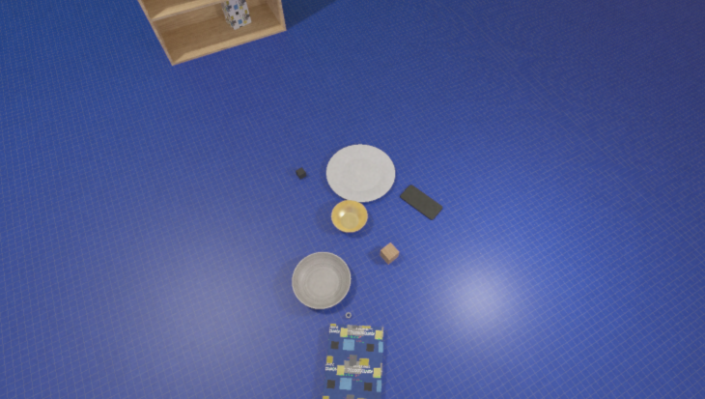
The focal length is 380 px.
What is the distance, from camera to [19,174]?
140.9 centimetres

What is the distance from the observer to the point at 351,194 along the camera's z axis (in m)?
1.346

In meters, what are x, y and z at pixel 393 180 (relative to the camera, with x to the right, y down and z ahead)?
(0.150, -0.070, 1.367)

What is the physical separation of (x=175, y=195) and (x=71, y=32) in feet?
3.509

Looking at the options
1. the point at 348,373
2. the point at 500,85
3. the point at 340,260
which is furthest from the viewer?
the point at 500,85

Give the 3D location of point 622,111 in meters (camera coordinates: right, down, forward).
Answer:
(1.131, -0.368, 1.552)

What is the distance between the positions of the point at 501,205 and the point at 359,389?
2.558 ft

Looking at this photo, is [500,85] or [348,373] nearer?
[348,373]

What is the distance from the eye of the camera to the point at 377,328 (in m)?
1.105

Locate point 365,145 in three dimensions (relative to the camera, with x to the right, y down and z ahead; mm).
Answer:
(52, -205, 1444)

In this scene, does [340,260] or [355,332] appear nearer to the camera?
[355,332]

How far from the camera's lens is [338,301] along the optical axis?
1.133 meters

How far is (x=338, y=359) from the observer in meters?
1.065

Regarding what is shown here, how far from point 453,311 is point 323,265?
433 mm

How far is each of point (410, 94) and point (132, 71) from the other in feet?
3.880

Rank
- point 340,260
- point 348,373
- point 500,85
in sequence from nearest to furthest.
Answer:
point 348,373 → point 340,260 → point 500,85

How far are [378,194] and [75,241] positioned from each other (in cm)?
100.9

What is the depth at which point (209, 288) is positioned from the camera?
1.196 m

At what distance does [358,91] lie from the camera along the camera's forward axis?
1609mm

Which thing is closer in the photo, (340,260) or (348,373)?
(348,373)

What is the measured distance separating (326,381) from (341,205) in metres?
0.549

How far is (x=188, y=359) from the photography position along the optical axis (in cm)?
109.4

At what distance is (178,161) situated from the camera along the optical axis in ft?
4.703
